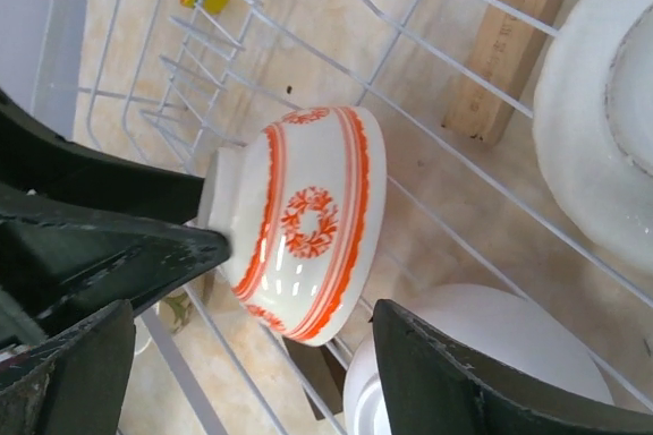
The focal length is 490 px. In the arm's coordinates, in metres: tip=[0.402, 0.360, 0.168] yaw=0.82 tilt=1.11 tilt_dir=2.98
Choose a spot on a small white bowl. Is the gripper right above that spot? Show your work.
Small white bowl: at (295, 190)
Going straight down, the gripper lands at: (355, 293)
Gap right in the picture ~ -0.016 m
Gap up in the picture ~ 0.038 m
Picture right, in the arm's axes = (cos(yaw), sin(yaw)) = (cos(0.82), sin(0.82)) = (0.682, 0.731)
Picture up, in the arm's axes = (-sin(yaw), cos(yaw)) = (-0.731, 0.682)
Move = gap right * picture right + gap up * picture up = -0.016 * (0.682, 0.731) + 0.038 * (-0.731, 0.682) = (-0.039, 0.014) m
Goal = tip + move = (0.402, 0.360) + (-0.039, 0.014) = (0.363, 0.374) m
Distance to move = sqrt((-0.039)**2 + 0.014**2) = 0.041 m
Lined up (within 0.02 m)? 0.041 >= 0.02, so no
